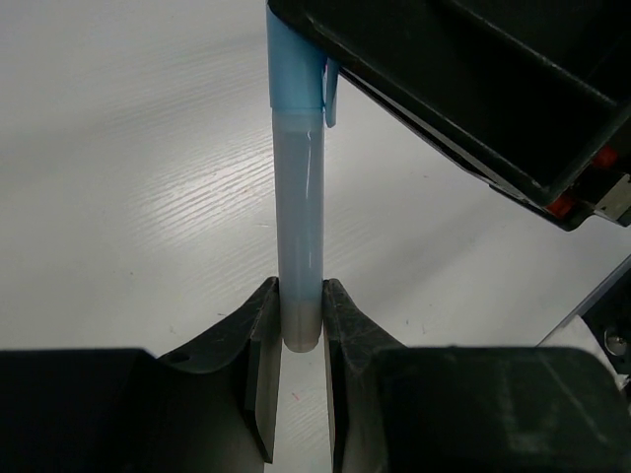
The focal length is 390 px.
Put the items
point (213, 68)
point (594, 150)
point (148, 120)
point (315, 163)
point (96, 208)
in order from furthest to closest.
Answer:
point (213, 68), point (148, 120), point (96, 208), point (315, 163), point (594, 150)

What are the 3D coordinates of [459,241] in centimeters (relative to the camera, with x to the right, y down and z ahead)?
(13.5, 0.0, 36.8)

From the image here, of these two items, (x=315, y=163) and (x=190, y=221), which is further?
(x=190, y=221)

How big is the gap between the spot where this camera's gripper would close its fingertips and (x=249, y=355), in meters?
0.073

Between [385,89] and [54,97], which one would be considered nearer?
[385,89]

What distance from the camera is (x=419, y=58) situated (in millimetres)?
85

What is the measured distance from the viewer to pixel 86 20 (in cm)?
30.6

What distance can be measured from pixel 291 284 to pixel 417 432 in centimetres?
9.2

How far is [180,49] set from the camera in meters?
0.325

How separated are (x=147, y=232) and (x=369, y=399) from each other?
0.935 ft

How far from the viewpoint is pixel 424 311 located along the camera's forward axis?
1.112ft

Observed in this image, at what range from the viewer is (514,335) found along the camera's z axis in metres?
0.363

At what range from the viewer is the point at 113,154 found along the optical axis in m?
0.289

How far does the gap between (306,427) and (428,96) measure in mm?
262

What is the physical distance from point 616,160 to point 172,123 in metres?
0.298

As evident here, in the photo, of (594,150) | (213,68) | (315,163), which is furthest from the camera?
(213,68)

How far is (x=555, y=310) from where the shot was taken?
0.385 meters

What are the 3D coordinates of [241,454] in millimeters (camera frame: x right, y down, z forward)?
(-13, 36, 65)

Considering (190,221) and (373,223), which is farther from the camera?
(373,223)

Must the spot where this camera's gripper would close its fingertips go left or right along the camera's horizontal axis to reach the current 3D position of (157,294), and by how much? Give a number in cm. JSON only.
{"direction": "left", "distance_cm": 11.0}

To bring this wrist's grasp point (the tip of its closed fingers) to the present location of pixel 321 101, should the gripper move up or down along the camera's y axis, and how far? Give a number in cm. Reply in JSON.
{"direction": "up", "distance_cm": 5.4}

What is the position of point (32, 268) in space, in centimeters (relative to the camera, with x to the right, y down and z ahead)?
(-19.3, 1.8, 25.7)

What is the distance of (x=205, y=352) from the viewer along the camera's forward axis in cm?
7.6

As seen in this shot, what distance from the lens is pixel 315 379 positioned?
0.044 m

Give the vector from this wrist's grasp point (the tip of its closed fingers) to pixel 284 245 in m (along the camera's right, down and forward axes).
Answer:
(-0.004, -0.015, -0.031)

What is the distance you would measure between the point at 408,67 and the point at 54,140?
0.290 m
